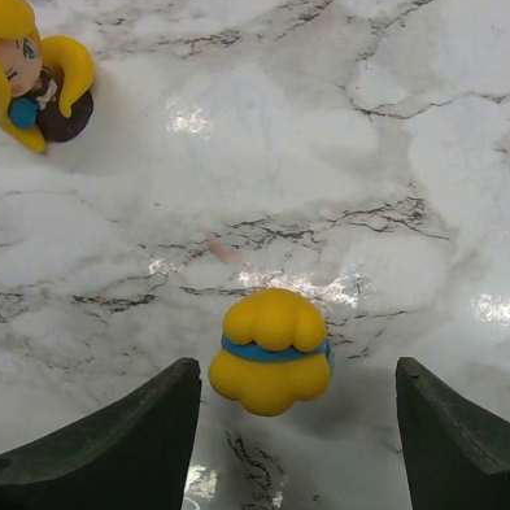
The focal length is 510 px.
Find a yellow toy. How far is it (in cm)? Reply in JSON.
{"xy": [275, 361], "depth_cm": 11.8}
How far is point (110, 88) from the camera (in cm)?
19.1
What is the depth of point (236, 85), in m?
0.184
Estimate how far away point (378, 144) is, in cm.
17.4
